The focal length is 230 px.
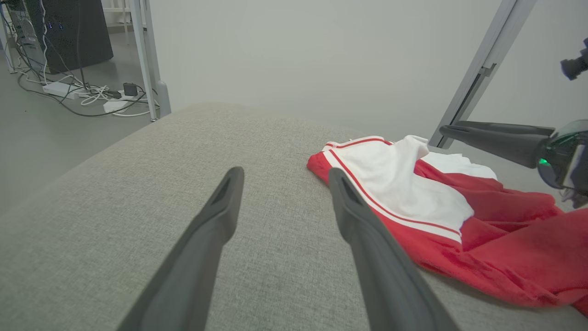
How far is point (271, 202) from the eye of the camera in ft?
0.779

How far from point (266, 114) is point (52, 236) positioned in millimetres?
350

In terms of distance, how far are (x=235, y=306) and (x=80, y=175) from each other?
0.817 feet

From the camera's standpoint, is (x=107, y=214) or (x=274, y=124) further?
(x=274, y=124)

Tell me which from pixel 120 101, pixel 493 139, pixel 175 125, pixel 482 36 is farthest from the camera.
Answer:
pixel 120 101

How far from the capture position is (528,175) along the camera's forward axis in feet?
1.217

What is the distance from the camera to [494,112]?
61.8 cm

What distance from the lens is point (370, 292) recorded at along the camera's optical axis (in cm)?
6.1

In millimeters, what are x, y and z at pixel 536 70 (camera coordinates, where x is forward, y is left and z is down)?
(538, -623, -226)

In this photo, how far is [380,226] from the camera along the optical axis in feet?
0.234

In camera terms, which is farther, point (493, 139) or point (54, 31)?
point (54, 31)

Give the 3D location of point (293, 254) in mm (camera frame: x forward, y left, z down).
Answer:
(192, 0, 82)

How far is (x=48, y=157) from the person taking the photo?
88.7 centimetres

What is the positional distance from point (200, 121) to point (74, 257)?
26.2 cm

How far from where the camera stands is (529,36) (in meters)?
0.508

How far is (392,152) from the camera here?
274 mm

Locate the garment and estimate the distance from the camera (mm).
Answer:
(413,193), 245 mm

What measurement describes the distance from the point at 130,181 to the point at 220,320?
186 mm
